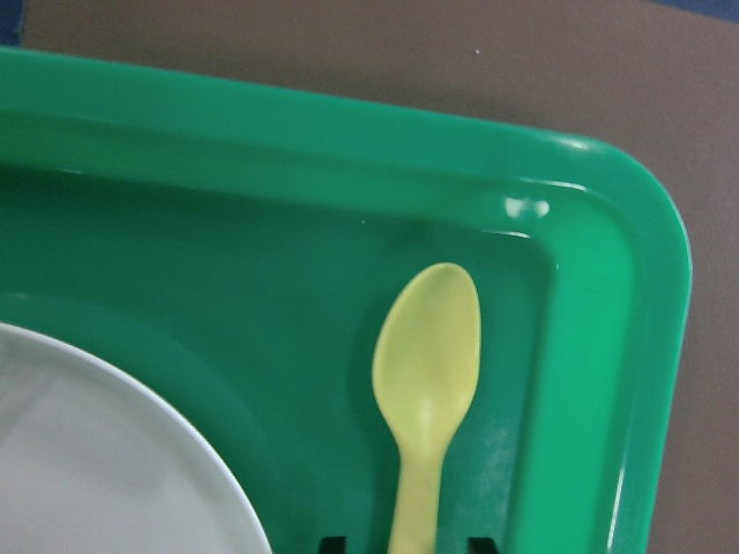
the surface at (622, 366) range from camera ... 175 mm.
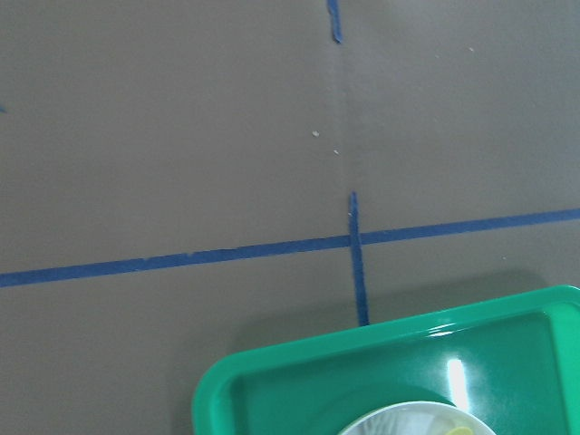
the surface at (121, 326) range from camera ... 309 mm.
